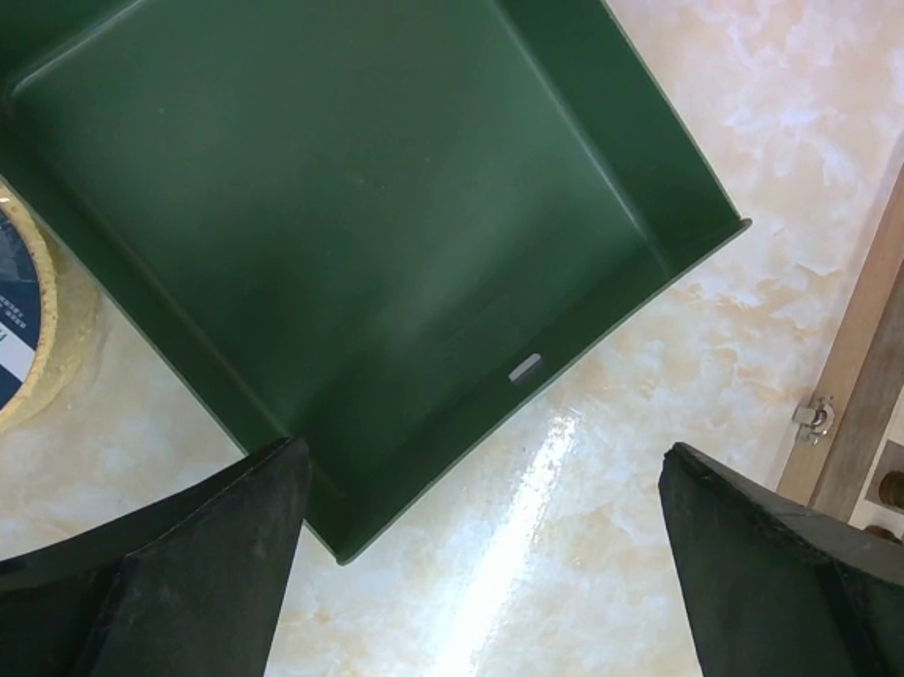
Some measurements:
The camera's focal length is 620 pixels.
How far forward must the end effector still travel before its fingertips come level with the green tray at (358, 205) (cm)?
Answer:
approximately 12.9 centimetres
Looking at this photo, what's the depth of the tape roll at (3, 306) (cm)?
Answer:
approximately 18.7 centimetres
Are the gripper and the green tray at (358, 205) aligned to within 2 centimetres? Return a boolean.
Answer:
false
Lateral shift needed to align the end effector with the tape roll at (3, 306) (cm)?
Answer:
14.6 centimetres to the left
